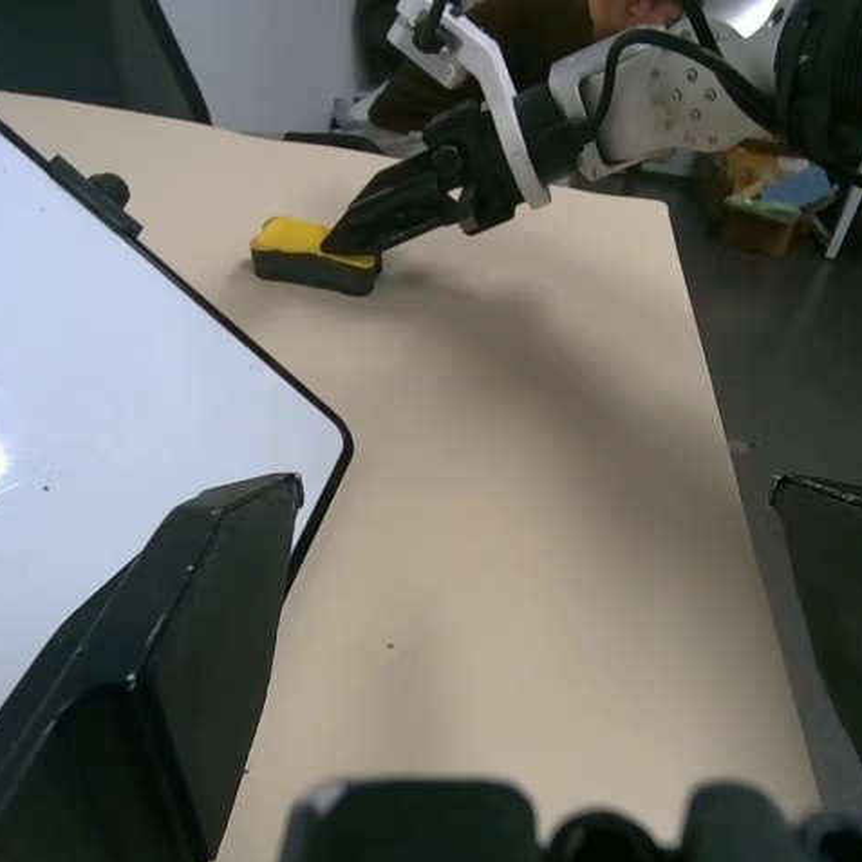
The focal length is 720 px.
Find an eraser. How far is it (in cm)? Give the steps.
Location: (315, 253)
Edges: (250, 243), (379, 267)
Size in pixels = √((379 − 250)² + (267 − 243)²) = 131 px
Actual size ≈ 7.5 cm
Depth = focal length × actual size ÷ size in pixels = 720 × 7.5 ÷ 131 = 41.2 cm
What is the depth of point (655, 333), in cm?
41.9
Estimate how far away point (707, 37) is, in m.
0.281
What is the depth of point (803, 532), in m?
0.096
